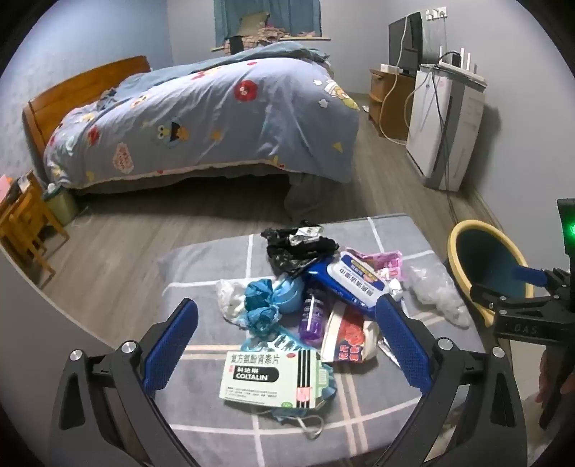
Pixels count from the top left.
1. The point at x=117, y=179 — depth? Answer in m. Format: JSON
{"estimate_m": 0.851}
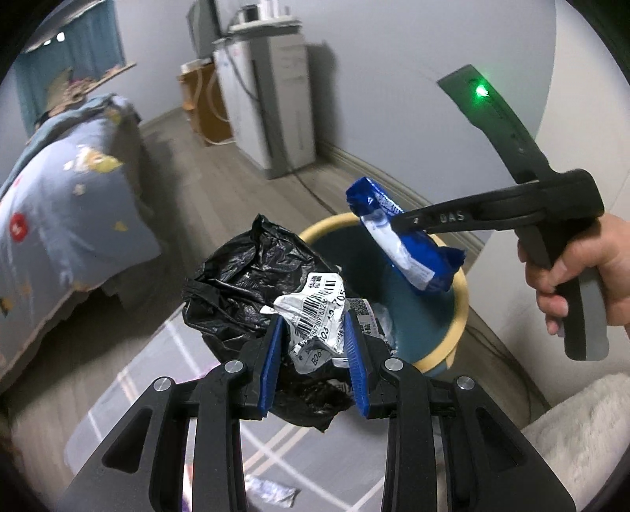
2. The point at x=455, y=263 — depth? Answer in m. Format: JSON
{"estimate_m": 0.197}
